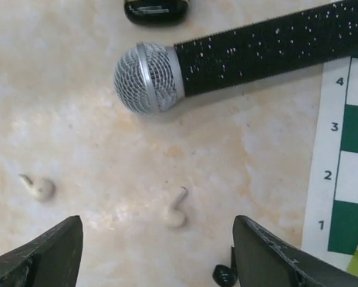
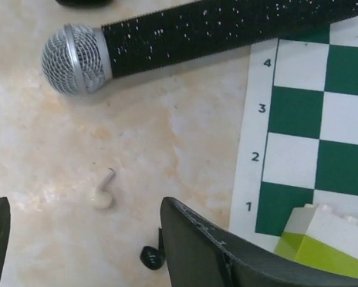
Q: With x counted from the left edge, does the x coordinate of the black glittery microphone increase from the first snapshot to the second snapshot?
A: No.
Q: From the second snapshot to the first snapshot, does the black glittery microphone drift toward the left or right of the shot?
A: Right.
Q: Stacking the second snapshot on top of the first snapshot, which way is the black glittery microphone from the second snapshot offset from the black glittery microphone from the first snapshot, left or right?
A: Left.
